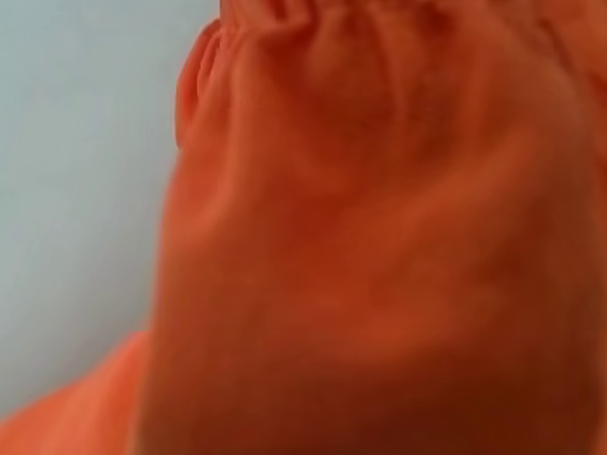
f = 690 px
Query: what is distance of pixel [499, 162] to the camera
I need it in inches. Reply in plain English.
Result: Seen from the camera, pixel [499, 162] lies at a depth of 3.6 inches.
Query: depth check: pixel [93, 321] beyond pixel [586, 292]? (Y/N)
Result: Y.
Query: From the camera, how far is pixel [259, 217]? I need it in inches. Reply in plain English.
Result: The camera sees pixel [259, 217] at a depth of 3.6 inches.
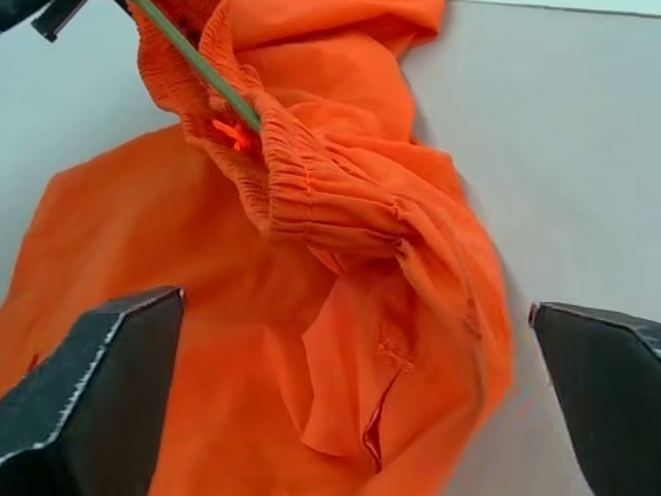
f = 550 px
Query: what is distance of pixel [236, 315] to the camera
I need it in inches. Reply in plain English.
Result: Seen from the camera, pixel [236, 315] lies at a depth of 9.1 inches.
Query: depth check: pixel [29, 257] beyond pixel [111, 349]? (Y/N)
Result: Y.
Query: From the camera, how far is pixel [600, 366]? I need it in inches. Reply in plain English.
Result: The camera sees pixel [600, 366] at a depth of 3.2 inches.
